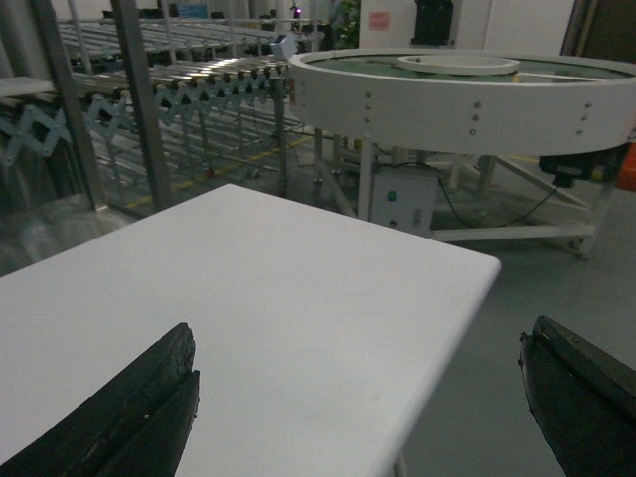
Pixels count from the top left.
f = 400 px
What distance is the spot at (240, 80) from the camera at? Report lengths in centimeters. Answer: 206.8 centimeters
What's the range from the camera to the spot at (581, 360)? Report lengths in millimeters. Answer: 82 millimeters
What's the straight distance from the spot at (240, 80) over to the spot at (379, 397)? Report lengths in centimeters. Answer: 204.7 centimeters
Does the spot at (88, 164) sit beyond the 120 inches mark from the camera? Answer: no
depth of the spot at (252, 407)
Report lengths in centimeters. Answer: 34.1 centimeters
